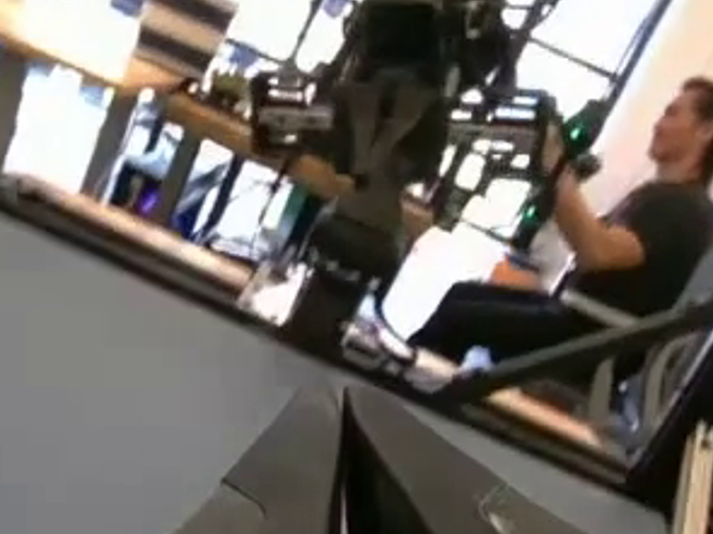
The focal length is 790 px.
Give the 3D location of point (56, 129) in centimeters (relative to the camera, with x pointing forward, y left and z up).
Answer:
(244.0, 96.8, 44.5)

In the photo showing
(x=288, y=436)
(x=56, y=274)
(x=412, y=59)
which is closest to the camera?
(x=288, y=436)

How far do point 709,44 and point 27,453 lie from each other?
389.8 centimetres

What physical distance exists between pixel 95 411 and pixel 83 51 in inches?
63.75

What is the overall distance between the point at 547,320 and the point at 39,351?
1535mm

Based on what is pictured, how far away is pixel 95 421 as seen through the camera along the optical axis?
1.687 ft

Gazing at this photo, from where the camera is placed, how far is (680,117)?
205.2 cm

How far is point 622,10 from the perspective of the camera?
384.6cm

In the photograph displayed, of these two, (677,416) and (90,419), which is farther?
(677,416)

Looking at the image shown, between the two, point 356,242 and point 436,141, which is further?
point 356,242

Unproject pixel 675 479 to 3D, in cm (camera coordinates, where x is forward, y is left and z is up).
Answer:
(78.3, -30.3, -20.5)

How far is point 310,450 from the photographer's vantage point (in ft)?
0.270

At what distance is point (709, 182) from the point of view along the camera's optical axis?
6.893 feet

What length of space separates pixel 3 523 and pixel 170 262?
1.402 feet

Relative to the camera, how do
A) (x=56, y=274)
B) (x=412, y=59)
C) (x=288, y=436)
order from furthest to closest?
(x=56, y=274)
(x=412, y=59)
(x=288, y=436)

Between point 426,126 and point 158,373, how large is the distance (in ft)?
0.952

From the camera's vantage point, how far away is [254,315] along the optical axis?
75.2 centimetres

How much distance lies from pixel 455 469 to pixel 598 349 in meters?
0.717

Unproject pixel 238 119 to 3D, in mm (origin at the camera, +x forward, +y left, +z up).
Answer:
(1994, 308, 377)

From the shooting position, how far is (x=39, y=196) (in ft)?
2.673

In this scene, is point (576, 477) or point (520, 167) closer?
point (520, 167)

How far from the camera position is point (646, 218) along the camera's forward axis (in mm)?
1976

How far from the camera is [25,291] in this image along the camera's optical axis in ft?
2.103
